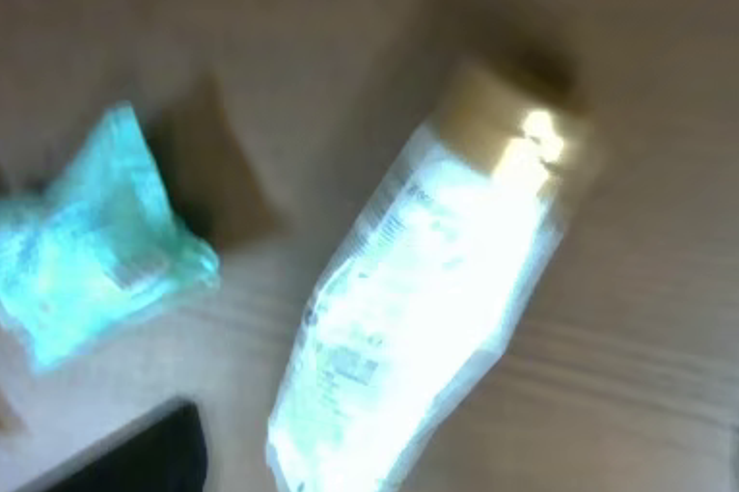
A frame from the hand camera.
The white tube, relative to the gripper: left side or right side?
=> Left
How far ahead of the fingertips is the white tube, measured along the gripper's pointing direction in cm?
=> 10.5 centimetres
